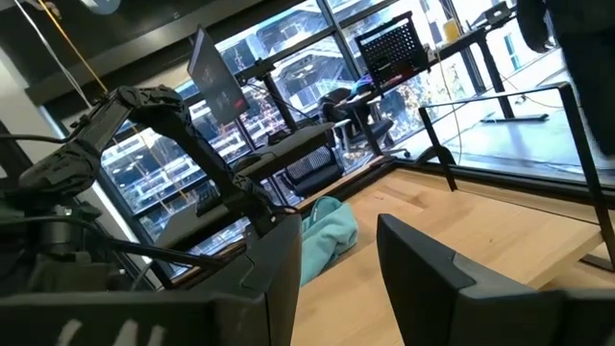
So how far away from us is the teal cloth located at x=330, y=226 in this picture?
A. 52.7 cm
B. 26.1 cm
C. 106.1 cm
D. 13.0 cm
A.
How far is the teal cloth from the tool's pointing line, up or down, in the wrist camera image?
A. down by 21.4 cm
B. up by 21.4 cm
A.
